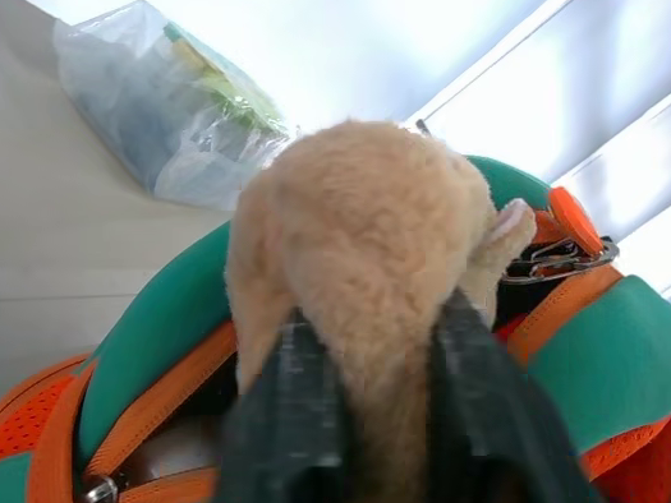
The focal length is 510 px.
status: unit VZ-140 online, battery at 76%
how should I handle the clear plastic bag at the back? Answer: Pinch it gently and lift slowly, since the thin plastic could tear or slip.
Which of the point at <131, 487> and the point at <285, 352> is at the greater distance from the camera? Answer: The point at <131, 487>
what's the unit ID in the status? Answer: The unit ID is VZ-140.
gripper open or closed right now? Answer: It looks partly open, with its dark fingers apart on either side of the fuzzy item.
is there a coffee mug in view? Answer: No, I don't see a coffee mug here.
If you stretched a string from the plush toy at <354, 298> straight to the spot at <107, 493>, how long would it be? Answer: 0.067m
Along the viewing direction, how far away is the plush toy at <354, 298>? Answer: 0.071m
